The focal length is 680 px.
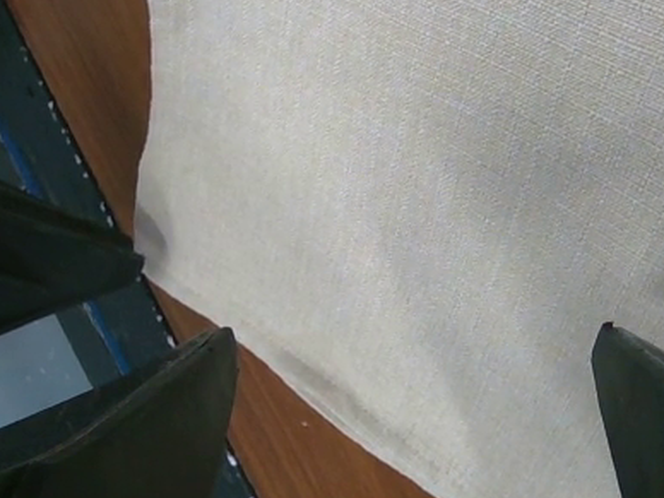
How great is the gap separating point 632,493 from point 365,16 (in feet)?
0.463

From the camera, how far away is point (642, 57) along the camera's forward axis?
141 millimetres

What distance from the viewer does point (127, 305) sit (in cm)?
36.3

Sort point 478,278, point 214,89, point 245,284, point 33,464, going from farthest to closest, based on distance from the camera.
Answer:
point 245,284, point 214,89, point 478,278, point 33,464

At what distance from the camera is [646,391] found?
10.9cm

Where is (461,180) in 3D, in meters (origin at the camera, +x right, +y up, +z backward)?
(0.036, 0.019, -0.186)

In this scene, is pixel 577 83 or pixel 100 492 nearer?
pixel 100 492

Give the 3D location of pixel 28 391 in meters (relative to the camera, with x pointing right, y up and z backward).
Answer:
(-0.219, -0.103, -0.515)

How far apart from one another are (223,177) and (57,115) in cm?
13.3

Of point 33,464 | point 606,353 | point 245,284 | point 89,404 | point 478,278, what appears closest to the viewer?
point 33,464

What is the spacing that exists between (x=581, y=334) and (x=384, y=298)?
7.0 centimetres

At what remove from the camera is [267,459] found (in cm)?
32.2

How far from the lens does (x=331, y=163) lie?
22.0cm

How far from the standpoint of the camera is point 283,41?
217mm

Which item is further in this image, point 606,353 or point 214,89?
point 214,89

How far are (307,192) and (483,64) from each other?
8.4 centimetres

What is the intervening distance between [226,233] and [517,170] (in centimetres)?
13.7

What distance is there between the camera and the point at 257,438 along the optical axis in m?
0.322

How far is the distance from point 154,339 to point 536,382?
0.732ft

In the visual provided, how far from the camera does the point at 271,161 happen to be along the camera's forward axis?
9.47 inches

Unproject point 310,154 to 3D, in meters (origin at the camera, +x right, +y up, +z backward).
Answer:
(-0.007, 0.031, -0.225)

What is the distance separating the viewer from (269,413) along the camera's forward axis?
0.306 m

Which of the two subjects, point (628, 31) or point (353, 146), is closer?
point (628, 31)
